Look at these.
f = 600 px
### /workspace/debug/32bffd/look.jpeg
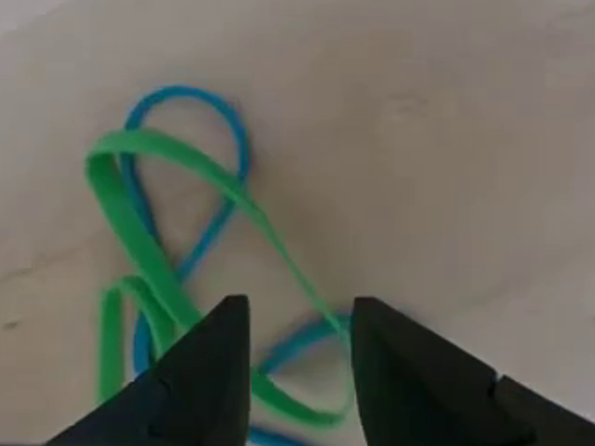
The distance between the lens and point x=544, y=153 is 4.8 in.
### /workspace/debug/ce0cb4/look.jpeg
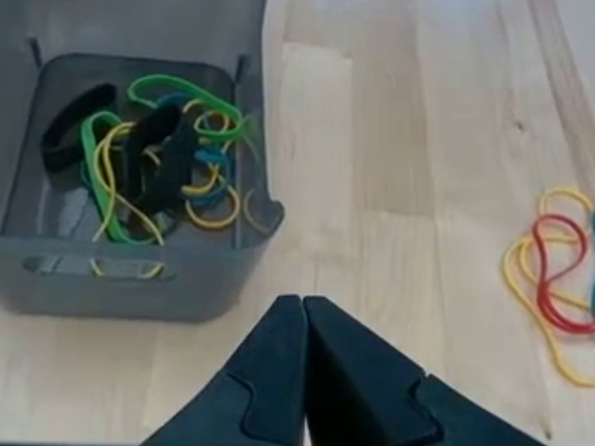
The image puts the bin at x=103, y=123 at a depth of 12.2 in.
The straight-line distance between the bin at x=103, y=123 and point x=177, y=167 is 2.0 in.
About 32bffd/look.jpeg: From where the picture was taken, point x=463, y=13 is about 4.6 in away.
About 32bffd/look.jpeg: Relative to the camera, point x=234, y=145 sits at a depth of 4.8 in.
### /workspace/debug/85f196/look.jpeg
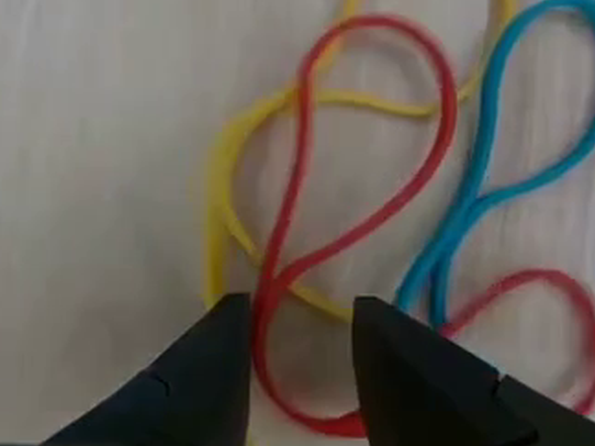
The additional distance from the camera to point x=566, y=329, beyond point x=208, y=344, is 1.8 in.
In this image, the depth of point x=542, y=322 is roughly 4.9 in.
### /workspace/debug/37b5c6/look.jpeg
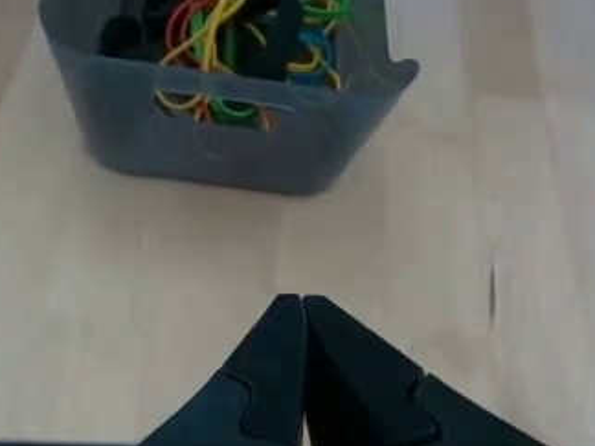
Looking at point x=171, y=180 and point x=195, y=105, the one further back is point x=171, y=180.
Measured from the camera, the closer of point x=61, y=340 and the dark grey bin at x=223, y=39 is point x=61, y=340.
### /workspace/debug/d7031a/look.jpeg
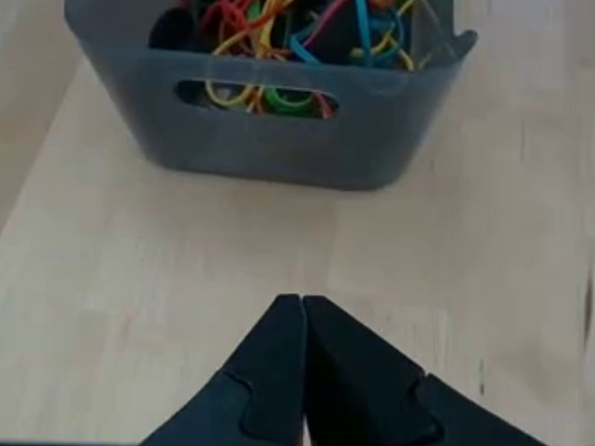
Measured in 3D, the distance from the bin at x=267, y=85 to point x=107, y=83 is 2.5 in.
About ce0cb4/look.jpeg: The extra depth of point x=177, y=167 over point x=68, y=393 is 2.1 in.
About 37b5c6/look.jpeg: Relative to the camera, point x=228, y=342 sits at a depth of 9.4 in.
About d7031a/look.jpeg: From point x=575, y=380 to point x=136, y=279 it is 6.5 in.
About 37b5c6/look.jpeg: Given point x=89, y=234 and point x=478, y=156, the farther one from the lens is point x=478, y=156.
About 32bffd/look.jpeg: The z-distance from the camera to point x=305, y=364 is 5.3 in.
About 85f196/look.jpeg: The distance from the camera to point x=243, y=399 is 3.6 in.
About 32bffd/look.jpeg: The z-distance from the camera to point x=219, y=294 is 5.1 in.
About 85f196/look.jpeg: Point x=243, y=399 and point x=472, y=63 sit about 3.0 in from each other.
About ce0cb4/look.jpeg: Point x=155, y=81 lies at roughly 13.7 in from the camera.
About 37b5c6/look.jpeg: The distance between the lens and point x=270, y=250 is 10.3 in.
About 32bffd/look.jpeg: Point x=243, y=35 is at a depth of 4.6 in.
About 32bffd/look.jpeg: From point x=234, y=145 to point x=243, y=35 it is 0.9 in.
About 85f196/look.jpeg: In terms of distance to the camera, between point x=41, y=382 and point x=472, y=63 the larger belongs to point x=472, y=63.
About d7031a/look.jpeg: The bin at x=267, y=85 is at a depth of 7.6 in.
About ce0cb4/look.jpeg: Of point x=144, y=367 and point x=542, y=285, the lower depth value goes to point x=144, y=367.
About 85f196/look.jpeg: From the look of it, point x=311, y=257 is 4.4 in from the camera.
